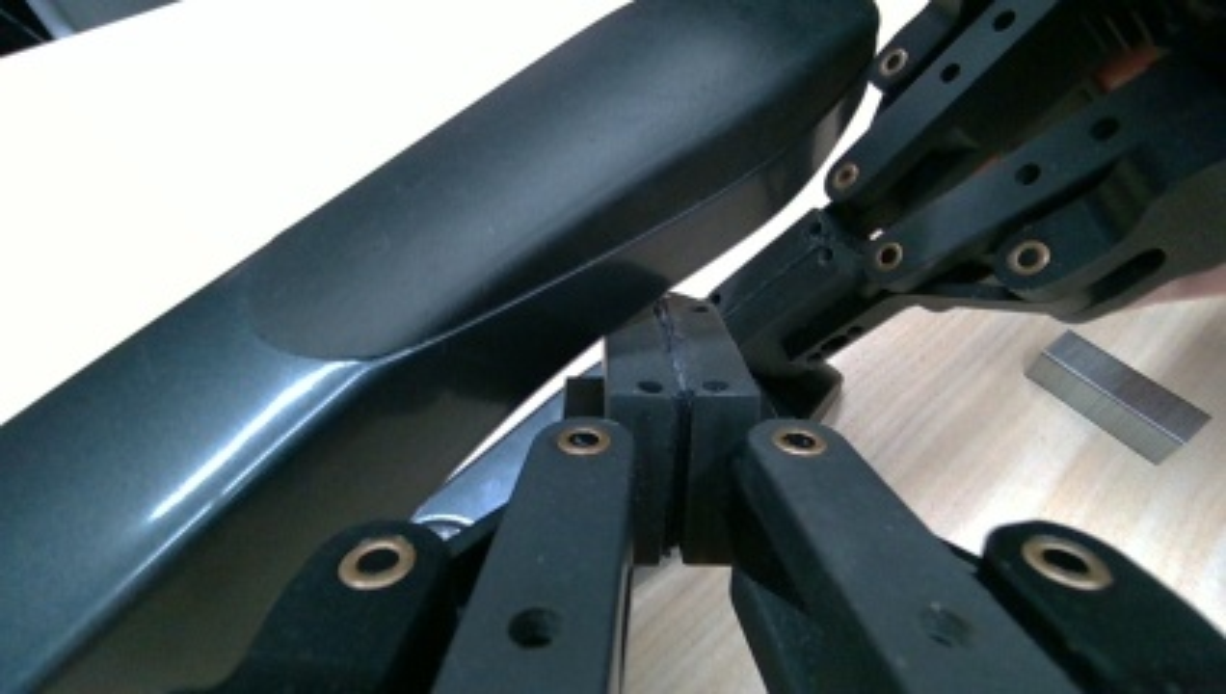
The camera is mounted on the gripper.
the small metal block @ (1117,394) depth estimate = 6 in
